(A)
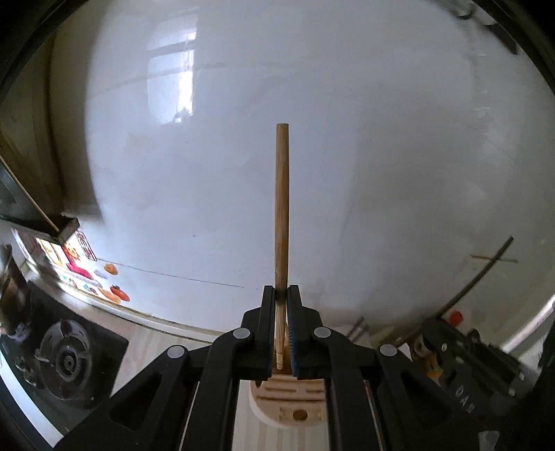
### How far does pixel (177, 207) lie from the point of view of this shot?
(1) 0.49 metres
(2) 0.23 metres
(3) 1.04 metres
(2) 0.23 metres

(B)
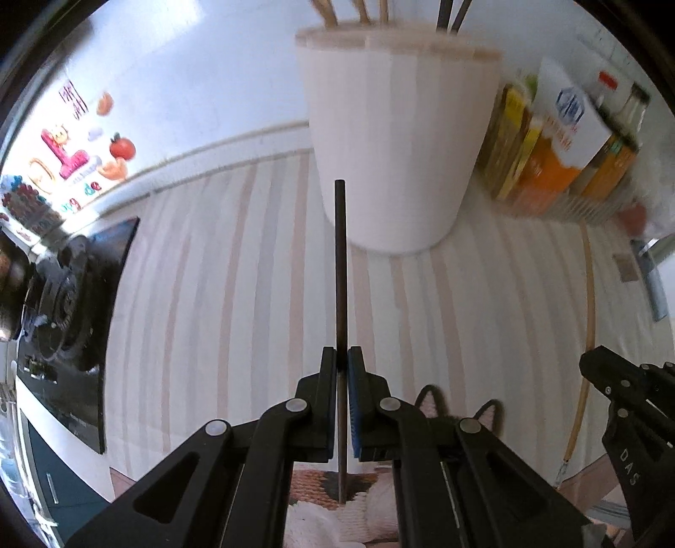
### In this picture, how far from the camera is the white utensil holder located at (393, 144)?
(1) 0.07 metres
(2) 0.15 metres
(2) 0.15 metres

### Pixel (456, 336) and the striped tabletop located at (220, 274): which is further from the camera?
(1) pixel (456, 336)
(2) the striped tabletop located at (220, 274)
(2) the striped tabletop located at (220, 274)

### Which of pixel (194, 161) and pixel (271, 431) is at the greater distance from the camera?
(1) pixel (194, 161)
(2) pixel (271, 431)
(1) pixel (194, 161)

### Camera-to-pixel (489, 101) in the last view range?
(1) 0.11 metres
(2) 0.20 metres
(1) 0.11 metres

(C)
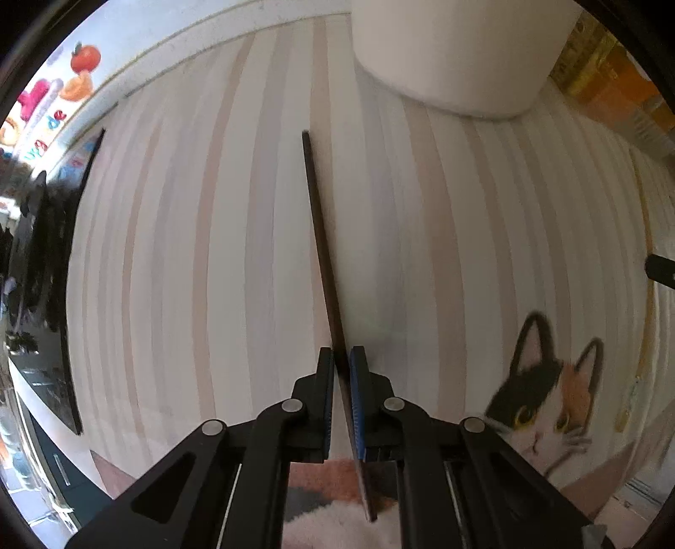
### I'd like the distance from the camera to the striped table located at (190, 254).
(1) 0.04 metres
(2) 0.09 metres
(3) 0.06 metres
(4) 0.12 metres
(4) 0.12 metres

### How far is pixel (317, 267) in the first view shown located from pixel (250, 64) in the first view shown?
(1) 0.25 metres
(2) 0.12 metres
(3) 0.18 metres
(1) 0.25 metres

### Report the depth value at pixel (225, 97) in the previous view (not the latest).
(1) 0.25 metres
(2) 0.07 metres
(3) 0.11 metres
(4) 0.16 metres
(1) 0.25 metres

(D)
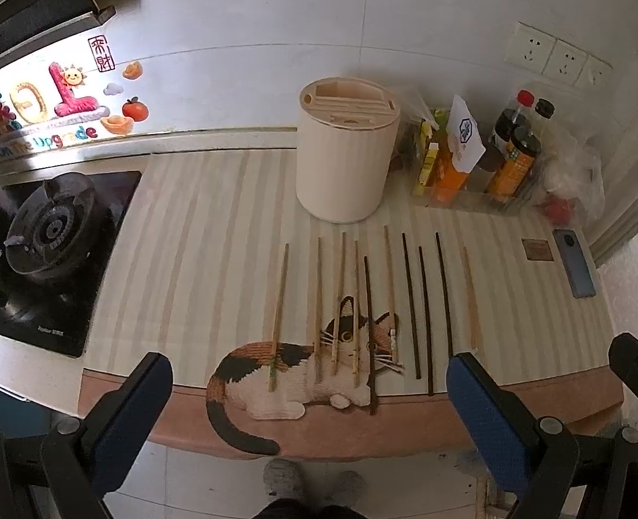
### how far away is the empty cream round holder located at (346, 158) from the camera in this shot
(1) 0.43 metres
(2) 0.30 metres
(1) 0.43 metres

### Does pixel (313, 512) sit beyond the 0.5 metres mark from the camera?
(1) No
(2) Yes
(2) Yes

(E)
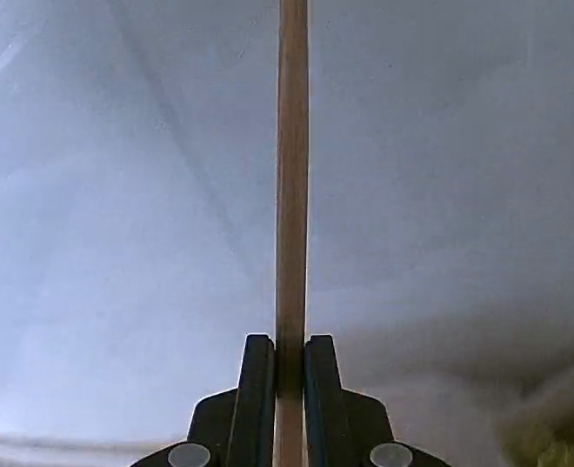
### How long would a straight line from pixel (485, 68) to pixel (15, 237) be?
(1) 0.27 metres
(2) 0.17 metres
(1) 0.27 metres

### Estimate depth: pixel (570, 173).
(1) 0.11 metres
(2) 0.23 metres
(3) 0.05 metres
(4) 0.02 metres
(2) 0.23 metres

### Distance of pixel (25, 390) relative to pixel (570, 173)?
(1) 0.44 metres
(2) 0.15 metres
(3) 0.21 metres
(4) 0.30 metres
(1) 0.44 metres

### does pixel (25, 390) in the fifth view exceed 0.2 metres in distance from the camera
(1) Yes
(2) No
(1) Yes

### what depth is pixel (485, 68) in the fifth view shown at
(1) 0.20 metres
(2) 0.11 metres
(1) 0.20 metres

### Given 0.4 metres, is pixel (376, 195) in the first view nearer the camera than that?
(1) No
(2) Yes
(2) Yes

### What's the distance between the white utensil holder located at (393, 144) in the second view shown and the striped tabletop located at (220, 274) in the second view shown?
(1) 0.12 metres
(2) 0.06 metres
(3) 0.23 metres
(3) 0.23 metres

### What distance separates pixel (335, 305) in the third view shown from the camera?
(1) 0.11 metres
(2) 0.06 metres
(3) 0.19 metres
(1) 0.11 metres

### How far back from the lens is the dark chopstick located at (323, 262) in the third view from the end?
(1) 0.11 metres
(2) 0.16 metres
(1) 0.11 metres

